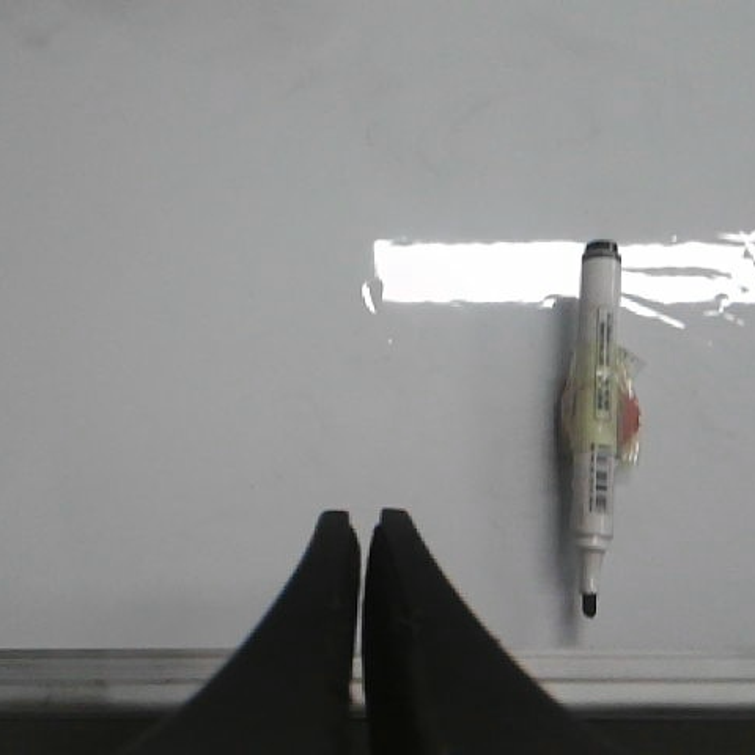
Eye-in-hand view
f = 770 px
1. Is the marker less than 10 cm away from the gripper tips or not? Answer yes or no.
No.
